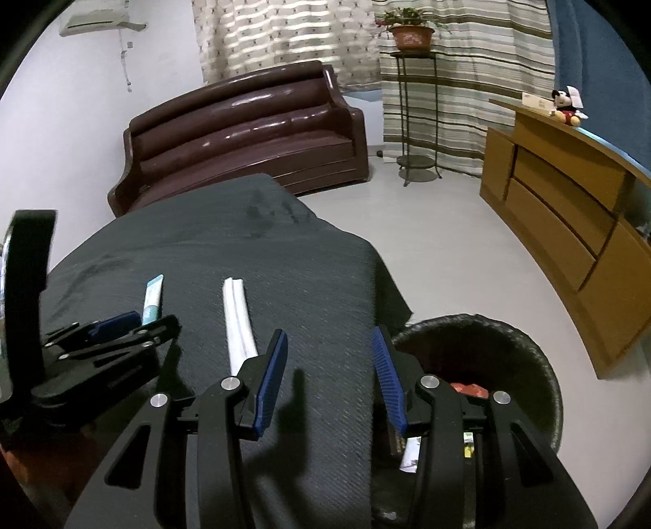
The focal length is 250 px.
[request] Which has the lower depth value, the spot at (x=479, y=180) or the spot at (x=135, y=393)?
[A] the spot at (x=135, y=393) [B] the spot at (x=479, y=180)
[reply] A
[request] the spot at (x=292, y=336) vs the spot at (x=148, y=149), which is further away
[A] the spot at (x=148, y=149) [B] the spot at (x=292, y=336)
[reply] A
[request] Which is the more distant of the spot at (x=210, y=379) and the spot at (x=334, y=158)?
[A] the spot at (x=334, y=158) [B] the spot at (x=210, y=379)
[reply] A
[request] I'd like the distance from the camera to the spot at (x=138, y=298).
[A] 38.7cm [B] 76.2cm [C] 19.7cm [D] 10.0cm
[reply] C
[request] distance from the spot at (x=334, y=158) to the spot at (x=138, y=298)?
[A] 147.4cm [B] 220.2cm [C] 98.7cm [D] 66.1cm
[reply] A
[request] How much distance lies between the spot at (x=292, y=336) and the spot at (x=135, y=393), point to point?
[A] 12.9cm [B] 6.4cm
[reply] A
